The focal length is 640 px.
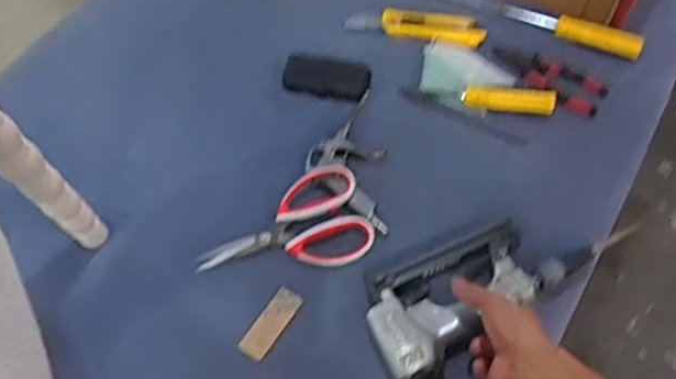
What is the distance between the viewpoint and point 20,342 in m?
0.27

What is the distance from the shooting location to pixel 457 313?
649 mm

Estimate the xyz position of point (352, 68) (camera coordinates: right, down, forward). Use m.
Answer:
(0.020, -0.155, 0.825)

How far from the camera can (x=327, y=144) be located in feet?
2.57

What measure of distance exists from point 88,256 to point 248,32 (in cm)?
34.8

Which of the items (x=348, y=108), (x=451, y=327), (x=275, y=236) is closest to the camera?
(x=451, y=327)

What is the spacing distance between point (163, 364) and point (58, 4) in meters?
1.43

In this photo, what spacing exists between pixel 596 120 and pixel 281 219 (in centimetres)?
42.7

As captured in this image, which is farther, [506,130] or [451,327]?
[506,130]

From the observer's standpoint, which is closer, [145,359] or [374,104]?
[145,359]

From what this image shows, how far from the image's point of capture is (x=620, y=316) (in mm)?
1418

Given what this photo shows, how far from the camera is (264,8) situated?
891 millimetres

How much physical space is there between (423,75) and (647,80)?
0.31 meters

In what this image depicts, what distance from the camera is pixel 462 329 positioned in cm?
62.7

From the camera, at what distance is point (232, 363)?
67.8cm

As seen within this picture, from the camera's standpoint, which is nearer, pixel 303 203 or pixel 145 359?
pixel 145 359

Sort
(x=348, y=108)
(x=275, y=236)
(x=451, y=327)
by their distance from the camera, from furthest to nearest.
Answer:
1. (x=348, y=108)
2. (x=275, y=236)
3. (x=451, y=327)

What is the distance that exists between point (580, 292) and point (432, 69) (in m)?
0.34

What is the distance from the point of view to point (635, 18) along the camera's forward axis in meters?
0.81

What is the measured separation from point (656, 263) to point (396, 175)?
3.046 feet

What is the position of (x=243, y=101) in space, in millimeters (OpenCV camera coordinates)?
(-120, -115, 862)

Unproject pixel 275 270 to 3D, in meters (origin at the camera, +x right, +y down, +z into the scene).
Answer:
(-0.067, 0.090, 0.720)

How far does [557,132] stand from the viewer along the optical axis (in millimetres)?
797
